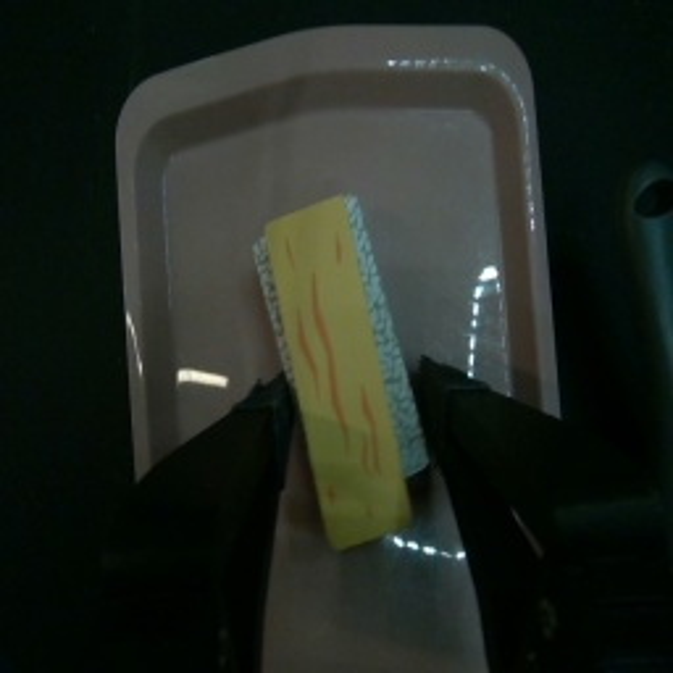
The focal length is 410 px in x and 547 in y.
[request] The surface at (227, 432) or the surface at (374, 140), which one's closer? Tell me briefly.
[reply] The surface at (227, 432) is in front.
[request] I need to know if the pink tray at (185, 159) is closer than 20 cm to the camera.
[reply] yes
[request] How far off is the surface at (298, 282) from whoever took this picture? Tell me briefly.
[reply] It's 12.4 cm away.
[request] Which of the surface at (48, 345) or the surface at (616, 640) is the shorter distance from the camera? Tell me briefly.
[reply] The nearer one is the surface at (616, 640).
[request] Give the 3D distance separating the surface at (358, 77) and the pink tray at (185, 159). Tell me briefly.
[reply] I get 6.3 cm.
